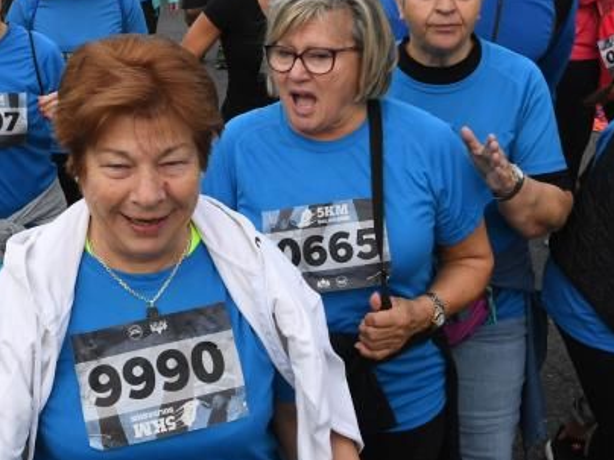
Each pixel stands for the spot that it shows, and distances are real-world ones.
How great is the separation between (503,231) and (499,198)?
0.92 feet

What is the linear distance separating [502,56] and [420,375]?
0.93m

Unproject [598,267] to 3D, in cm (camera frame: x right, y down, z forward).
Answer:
(76, 9, 287)

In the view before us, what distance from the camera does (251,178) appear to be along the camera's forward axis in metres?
2.47

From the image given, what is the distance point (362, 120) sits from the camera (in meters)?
2.48

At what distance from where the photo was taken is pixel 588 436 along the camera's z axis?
3.96 m

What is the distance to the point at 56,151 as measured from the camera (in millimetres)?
4156

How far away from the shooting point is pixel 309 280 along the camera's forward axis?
8.02 feet

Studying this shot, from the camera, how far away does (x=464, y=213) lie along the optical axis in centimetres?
258

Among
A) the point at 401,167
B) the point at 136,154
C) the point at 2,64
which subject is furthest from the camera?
the point at 2,64

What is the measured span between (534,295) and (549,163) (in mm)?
491

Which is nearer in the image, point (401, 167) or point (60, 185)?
point (401, 167)

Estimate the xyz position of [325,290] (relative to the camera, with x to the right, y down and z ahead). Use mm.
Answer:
(41, 143, 2479)

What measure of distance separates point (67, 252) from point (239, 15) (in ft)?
9.29

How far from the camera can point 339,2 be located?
241 centimetres

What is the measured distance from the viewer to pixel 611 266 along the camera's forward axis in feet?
9.32

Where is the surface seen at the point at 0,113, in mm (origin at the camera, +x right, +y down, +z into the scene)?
(-1203, -456, 3812)

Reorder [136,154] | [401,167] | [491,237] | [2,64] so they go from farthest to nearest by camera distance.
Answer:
1. [2,64]
2. [491,237]
3. [401,167]
4. [136,154]

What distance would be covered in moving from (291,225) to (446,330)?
63 centimetres

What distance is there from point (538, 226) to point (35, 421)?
60.8 inches

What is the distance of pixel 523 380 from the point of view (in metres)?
3.06

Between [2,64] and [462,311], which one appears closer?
[462,311]

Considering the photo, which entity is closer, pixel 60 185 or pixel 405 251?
pixel 405 251
